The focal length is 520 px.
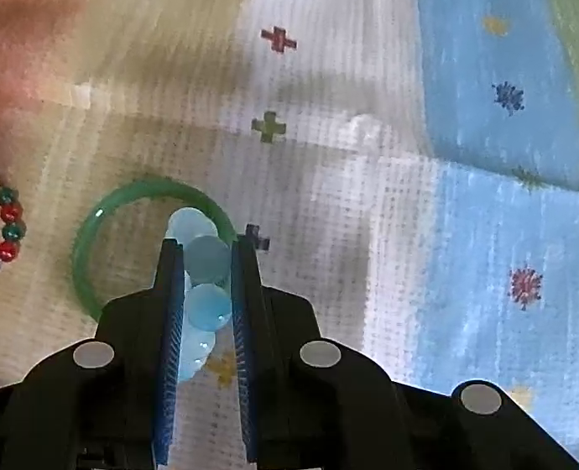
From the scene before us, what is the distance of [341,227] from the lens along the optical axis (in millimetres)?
232

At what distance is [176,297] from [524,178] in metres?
0.22

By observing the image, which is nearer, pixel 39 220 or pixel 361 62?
pixel 39 220

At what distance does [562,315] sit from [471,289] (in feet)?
0.19

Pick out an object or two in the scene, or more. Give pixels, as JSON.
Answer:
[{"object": "green bangle", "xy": [117, 224]}]

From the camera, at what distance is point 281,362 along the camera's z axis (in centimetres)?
8.5

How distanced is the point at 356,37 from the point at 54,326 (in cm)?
21.5

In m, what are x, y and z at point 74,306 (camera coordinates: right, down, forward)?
(-0.089, 0.033, 0.205)

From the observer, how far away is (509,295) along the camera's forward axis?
23.8cm

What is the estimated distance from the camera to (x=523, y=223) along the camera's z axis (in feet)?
0.82

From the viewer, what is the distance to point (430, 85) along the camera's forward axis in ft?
0.89

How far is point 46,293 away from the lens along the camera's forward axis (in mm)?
204

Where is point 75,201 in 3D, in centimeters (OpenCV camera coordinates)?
(-9.6, -1.3, 21.8)

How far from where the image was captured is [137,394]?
0.248 feet

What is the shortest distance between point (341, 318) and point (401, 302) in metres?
0.03

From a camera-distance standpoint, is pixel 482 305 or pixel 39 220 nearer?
pixel 39 220

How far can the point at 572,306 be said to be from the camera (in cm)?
24.3

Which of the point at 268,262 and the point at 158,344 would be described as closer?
the point at 158,344
